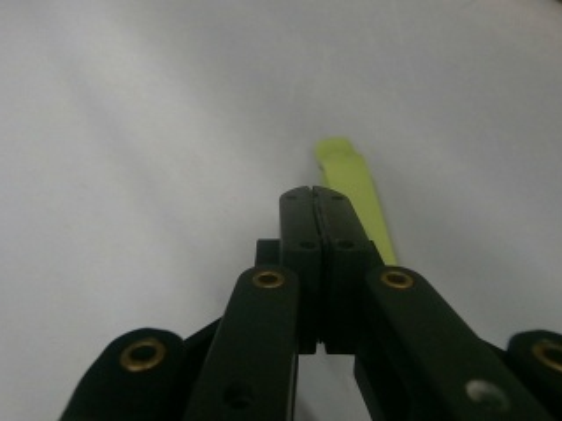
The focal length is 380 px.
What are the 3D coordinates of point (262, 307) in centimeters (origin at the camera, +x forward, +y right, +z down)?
(6.3, -0.3, 1.6)

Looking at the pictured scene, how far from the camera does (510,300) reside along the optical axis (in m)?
0.109

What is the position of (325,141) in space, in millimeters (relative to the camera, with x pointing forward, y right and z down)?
(135, 16, -24)

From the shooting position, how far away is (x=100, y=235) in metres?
0.118

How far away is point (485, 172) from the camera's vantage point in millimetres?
130

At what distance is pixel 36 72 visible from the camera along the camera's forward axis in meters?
0.151

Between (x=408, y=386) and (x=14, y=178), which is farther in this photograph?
(x=14, y=178)

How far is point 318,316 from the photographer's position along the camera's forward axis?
3.14 inches

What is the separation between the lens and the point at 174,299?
4.28 inches

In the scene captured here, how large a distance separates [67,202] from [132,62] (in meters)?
0.066

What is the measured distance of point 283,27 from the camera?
0.540ft

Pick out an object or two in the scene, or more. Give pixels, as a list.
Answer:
- green strip (357, 197)

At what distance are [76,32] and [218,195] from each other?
0.347ft

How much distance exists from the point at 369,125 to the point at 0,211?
127 mm

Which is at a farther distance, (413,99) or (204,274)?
(413,99)

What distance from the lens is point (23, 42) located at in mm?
159

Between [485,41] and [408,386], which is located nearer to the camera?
[408,386]

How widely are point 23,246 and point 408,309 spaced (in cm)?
11.3
